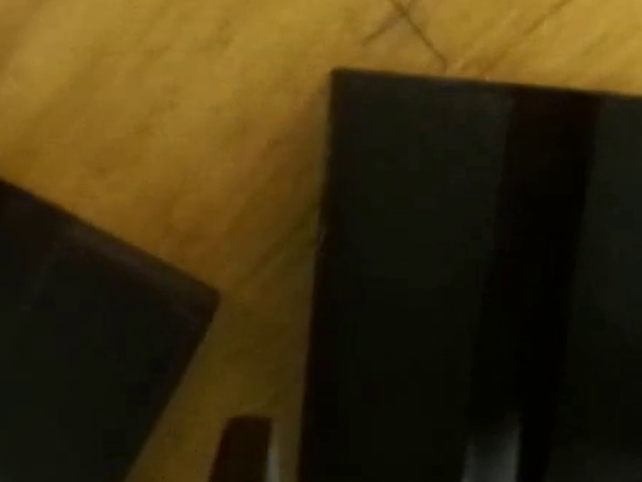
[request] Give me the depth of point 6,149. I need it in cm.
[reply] About 16.7 centimeters.
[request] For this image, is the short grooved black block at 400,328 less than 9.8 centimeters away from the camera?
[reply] No.
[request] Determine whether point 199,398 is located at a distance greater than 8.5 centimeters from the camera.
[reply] Yes.
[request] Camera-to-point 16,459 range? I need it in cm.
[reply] About 16.5 centimeters.
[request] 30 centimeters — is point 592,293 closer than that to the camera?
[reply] Yes.
